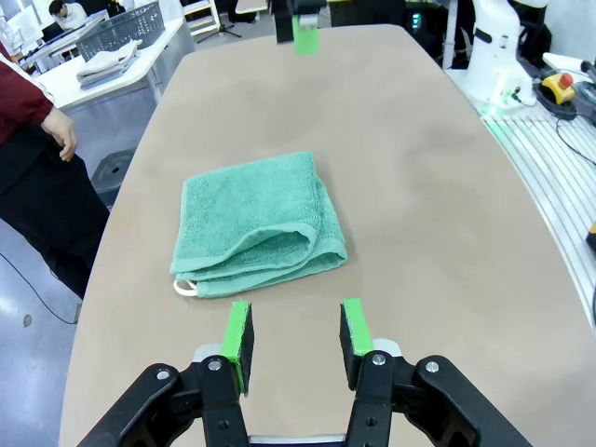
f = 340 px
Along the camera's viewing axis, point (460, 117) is 19.3 inches out.
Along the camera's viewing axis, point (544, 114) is 27.4 inches out.
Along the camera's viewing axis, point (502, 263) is 12.8 inches out.
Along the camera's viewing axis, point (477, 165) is 16.6 inches out.
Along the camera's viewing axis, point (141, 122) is 92.9 inches out.
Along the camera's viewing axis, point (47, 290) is 58.8 inches out.
